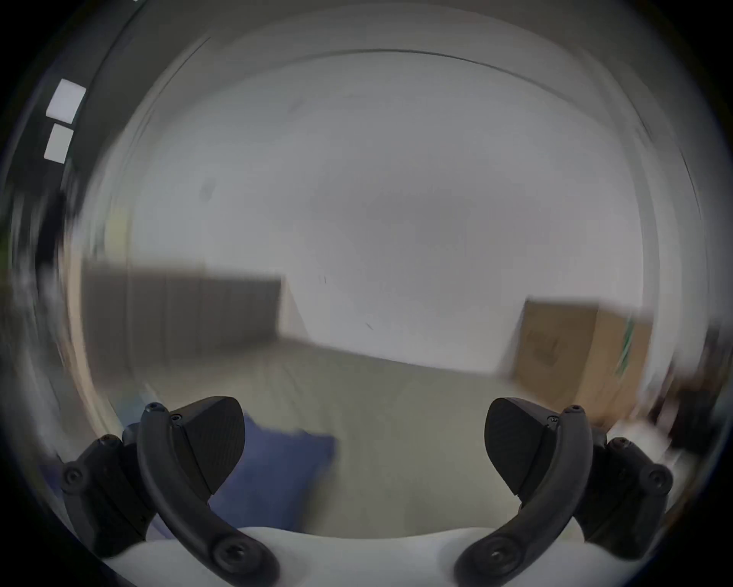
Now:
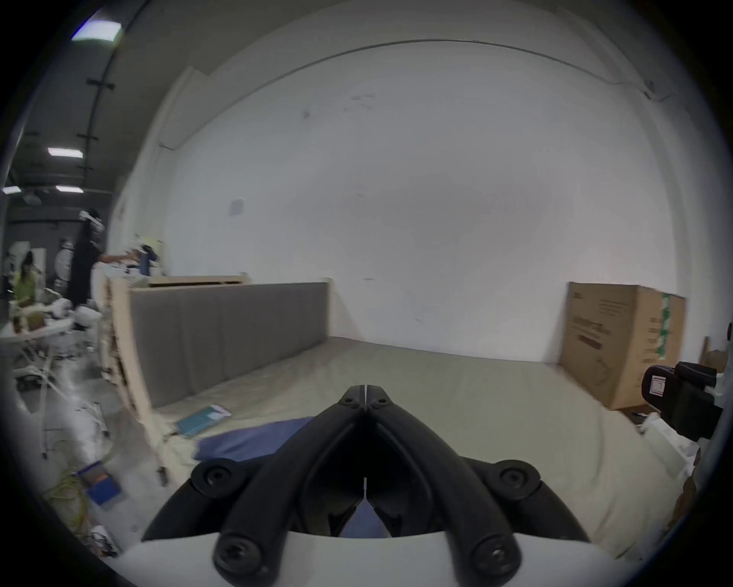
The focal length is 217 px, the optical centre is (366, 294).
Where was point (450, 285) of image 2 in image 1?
[402, 292]
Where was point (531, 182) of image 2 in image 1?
[497, 196]
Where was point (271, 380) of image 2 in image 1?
[209, 373]
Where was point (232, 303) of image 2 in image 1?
[177, 290]
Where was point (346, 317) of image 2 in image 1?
[296, 317]
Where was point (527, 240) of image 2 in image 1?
[485, 253]
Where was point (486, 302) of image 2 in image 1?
[439, 311]
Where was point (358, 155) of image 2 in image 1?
[326, 156]
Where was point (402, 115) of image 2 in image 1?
[376, 121]
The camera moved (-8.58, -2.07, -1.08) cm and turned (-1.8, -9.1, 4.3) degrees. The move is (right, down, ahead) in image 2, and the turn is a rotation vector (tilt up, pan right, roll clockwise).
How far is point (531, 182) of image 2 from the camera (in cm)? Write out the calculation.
In image 1: (497, 196)
Lens distortion: too large to triangulate
Estimated depth ≈ 95.0 cm
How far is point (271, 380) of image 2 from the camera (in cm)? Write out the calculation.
In image 1: (209, 373)
Lens distortion: too large to triangulate
Estimated depth ≈ 73.4 cm
